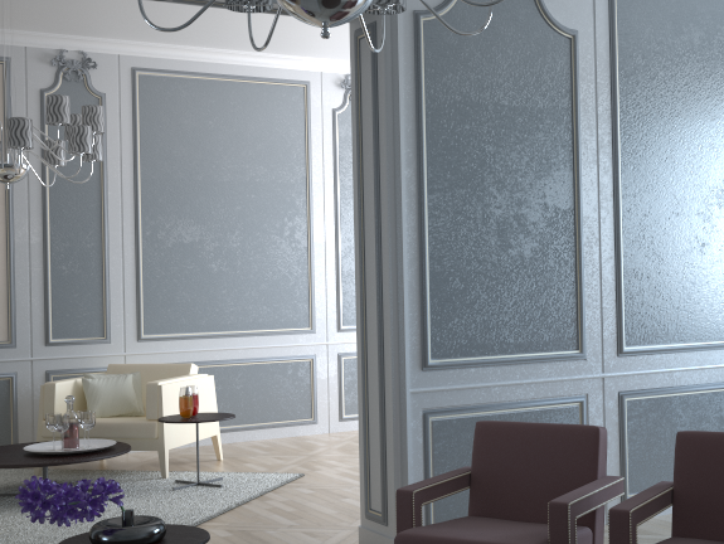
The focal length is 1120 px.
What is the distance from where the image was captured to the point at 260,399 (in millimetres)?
8034

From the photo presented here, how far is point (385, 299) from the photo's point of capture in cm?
445

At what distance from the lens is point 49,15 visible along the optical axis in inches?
272

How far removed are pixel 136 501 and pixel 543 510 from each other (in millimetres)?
2911

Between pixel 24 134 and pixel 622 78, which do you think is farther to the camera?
pixel 24 134

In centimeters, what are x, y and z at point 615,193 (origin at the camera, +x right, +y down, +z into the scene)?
(113, -35, 491)

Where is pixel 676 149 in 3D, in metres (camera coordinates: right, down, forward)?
(1.46, -0.57, 5.08)

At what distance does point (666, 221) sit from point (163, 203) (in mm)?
3867

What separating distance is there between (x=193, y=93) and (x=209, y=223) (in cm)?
90

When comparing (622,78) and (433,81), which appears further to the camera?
(622,78)

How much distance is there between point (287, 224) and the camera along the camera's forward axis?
8156 millimetres

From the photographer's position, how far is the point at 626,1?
16.3 ft

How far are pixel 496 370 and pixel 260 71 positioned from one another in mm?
4133

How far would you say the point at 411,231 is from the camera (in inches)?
175

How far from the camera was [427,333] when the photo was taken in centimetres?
446

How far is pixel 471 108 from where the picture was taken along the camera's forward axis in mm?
4589

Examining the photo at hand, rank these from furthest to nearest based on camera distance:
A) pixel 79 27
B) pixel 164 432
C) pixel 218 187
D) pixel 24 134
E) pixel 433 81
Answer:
pixel 218 187 > pixel 79 27 > pixel 164 432 > pixel 24 134 > pixel 433 81

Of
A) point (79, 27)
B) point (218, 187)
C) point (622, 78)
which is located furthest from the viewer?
point (218, 187)

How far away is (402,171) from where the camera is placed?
4.43 meters

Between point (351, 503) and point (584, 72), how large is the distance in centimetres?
240

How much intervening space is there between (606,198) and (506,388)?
98 cm

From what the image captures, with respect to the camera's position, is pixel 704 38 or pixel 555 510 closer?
pixel 555 510

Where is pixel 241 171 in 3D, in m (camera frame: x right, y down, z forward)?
(-0.85, -0.71, 8.01)
